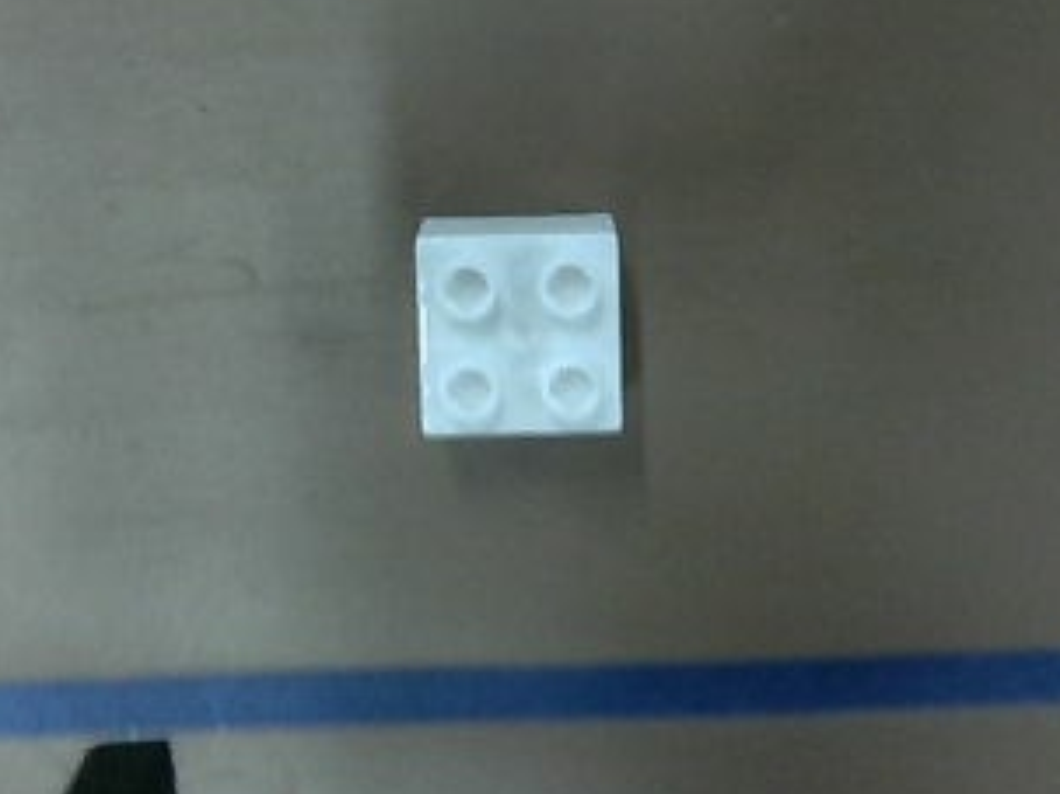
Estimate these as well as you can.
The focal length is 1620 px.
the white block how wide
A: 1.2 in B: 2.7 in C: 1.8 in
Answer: A: 1.2 in
